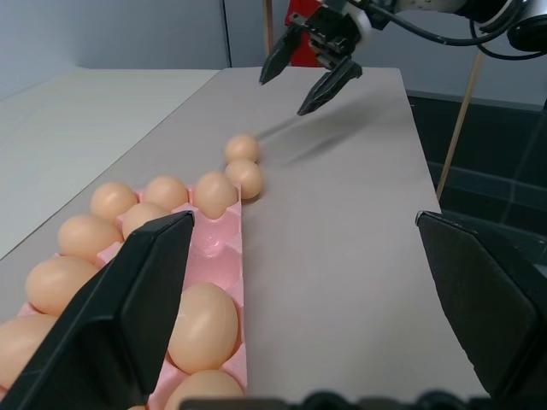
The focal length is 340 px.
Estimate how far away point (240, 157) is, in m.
0.381
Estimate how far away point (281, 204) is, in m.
0.333
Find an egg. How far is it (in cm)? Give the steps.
Position in the image: (203, 335)
Endpoints: (194, 372), (217, 286)
Size in pixels = sqrt((217 - 194)^2 + (372 - 286)^2) = 89 px
Real size: about 4.5 cm
Distance from the camera = focal length * real size / size in pixels = 340 * 4.5 / 89 = 17.2 cm
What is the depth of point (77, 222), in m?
0.236
